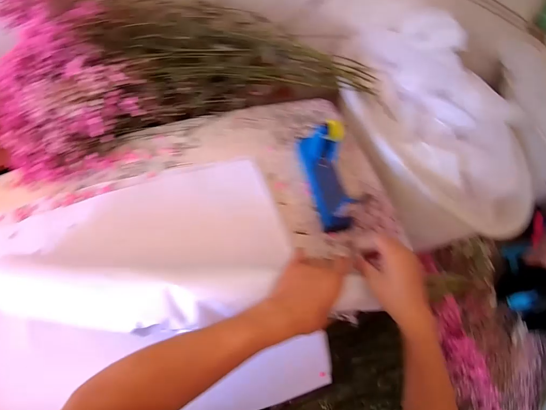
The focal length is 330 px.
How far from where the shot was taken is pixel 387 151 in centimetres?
75.5

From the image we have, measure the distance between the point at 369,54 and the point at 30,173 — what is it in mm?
1055

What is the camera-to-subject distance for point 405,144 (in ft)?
2.554

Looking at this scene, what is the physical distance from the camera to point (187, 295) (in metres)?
0.390

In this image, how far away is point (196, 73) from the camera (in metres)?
0.626

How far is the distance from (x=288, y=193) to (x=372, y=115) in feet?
1.073

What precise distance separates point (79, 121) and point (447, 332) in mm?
1336

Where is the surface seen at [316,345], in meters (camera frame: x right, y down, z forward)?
(0.079, 0.223, 0.505)

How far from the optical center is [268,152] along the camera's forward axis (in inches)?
27.27

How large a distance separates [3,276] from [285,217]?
0.533 m

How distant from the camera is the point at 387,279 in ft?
1.363

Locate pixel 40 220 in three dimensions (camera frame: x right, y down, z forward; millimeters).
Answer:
(-410, 16, 483)

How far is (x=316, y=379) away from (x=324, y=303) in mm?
202

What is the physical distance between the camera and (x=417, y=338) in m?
0.362

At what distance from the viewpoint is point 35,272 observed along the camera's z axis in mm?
430

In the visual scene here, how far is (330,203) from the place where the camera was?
624 mm

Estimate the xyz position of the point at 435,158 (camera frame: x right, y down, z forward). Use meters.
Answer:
(0.429, -0.132, 0.783)
